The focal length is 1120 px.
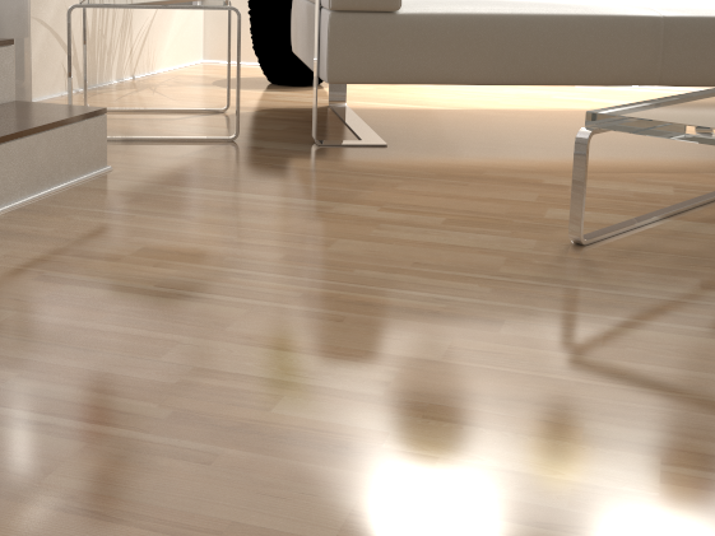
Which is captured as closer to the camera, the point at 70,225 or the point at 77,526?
the point at 77,526

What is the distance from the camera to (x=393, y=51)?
111 inches

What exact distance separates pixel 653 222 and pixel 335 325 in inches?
37.1

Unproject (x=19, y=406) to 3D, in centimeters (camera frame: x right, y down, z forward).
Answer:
(-40, 16, 132)

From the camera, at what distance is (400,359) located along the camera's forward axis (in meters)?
1.52

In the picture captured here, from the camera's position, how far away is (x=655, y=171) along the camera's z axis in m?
2.84

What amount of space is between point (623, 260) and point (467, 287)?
0.36 meters

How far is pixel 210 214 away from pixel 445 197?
1.76 ft

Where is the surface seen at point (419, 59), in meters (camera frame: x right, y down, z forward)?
(0.16, -0.54, 2.84)

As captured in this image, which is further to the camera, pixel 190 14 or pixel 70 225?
pixel 190 14

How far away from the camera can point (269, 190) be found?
97.3 inches

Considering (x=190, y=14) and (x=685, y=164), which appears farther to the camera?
(x=190, y=14)

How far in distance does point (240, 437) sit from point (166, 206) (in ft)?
3.60

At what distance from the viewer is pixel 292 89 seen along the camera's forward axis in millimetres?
4112

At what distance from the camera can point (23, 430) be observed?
4.12ft

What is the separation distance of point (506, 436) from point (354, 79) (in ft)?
5.51

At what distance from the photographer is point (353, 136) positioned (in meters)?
3.17

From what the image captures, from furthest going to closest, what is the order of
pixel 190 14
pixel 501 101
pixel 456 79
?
1. pixel 190 14
2. pixel 501 101
3. pixel 456 79

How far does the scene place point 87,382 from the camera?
54.9 inches

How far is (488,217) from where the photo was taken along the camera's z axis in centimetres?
231

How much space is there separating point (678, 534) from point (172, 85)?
3294 millimetres

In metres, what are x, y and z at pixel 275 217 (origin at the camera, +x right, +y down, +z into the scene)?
(-0.16, -0.10, 2.24)

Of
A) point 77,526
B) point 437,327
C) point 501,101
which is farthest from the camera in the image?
point 501,101
